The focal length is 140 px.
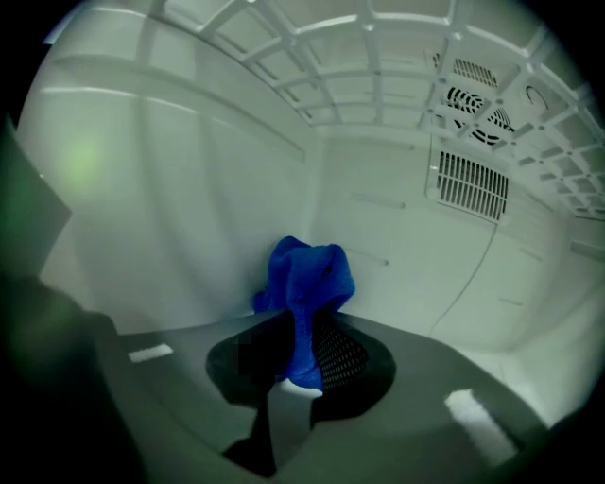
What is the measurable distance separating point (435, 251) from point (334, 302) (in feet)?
0.376

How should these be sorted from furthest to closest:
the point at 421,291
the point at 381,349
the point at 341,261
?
the point at 421,291
the point at 341,261
the point at 381,349

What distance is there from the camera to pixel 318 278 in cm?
9.7

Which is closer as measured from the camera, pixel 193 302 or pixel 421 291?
pixel 193 302

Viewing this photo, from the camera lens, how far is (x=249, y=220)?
97 millimetres

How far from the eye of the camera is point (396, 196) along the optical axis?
123mm

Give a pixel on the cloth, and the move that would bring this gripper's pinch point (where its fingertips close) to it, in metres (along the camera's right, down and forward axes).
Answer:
(308,284), offset (0.009, -0.021, -0.009)

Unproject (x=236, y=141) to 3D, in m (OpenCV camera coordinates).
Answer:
(-0.040, -0.057, 0.069)

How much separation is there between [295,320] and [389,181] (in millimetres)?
151

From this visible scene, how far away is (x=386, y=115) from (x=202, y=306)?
0.639 ft

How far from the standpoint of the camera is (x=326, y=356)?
0.270 feet

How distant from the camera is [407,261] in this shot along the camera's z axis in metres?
0.126

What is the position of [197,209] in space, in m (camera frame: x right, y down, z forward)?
(-0.055, -0.015, 0.062)

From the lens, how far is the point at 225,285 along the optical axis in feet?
0.298

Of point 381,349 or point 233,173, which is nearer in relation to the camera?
point 381,349

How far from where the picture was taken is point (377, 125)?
0.335 ft

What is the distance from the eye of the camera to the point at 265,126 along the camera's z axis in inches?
3.20

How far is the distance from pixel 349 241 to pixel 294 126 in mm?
125

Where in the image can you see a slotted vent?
[469,183]
